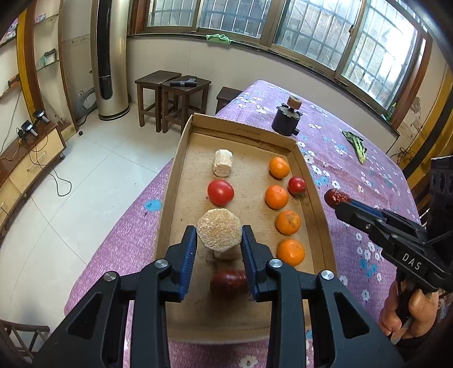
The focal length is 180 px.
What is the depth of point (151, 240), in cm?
17.9
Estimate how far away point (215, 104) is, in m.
1.454
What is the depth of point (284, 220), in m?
0.202
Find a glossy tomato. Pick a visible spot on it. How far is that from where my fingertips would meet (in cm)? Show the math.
Where the fingertips would meet: at (217, 231), depth ≈ 13.1 cm
Glossy tomato: at (220, 192), depth ≈ 20.2 cm
Forward = object depth - fingertip depth = 20.2 - 13.1 = 7.1 cm
Right of the fingertips ≈ 0.4 cm
Down from the fingertips ≈ -2.7 cm
Straight-line distance = sqrt(forward^2 + right^2 + down^2) = sqrt(7.1^2 + 0.4^2 + (-2.7)^2) = 7.6 cm
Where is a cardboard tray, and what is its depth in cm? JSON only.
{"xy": [205, 318], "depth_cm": 13.6}
